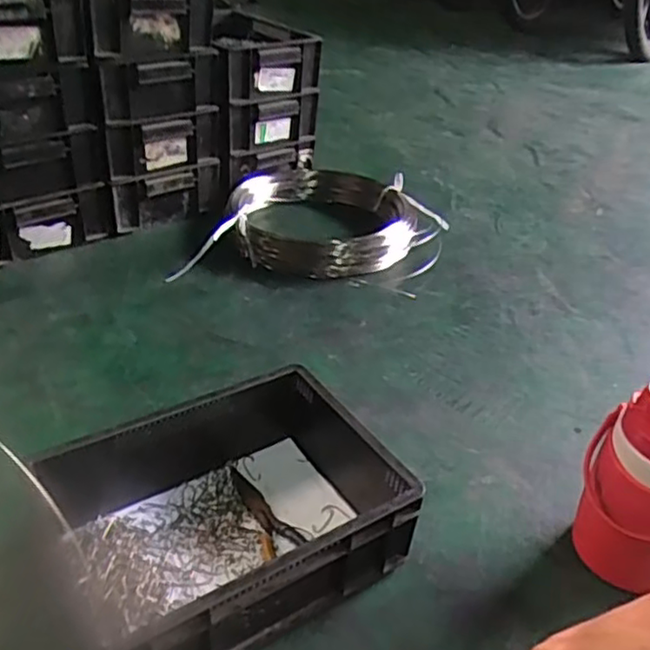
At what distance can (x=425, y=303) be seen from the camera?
3.850ft

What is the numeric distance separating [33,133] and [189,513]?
2.372 ft

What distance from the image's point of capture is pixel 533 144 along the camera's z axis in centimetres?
186.9

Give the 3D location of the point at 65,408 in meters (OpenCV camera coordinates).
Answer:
(-0.352, 0.114, 0.895)

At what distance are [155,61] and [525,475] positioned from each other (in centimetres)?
92.0

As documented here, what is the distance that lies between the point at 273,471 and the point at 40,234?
2.272 feet

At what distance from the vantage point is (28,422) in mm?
868

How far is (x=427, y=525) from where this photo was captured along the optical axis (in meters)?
0.758

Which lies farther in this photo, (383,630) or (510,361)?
(510,361)

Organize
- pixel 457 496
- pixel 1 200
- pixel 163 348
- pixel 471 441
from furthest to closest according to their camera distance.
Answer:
pixel 1 200 > pixel 163 348 > pixel 471 441 > pixel 457 496

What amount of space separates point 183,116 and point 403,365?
657 millimetres

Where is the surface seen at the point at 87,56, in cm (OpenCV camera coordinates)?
(-39.6, -44.6, 109.6)

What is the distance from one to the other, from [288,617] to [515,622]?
228 mm

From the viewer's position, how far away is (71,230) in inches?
48.96

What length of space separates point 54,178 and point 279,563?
87.3cm

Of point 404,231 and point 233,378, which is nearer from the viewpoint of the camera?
point 233,378

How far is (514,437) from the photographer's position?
899 millimetres

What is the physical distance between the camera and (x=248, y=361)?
999 mm

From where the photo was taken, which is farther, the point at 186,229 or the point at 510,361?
the point at 186,229

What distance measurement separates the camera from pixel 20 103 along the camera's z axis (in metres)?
1.066

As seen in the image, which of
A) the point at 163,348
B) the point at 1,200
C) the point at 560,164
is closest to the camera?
the point at 163,348

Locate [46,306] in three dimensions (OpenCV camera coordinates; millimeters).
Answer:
(-458, -31, 1084)

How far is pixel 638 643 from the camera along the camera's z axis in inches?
8.62
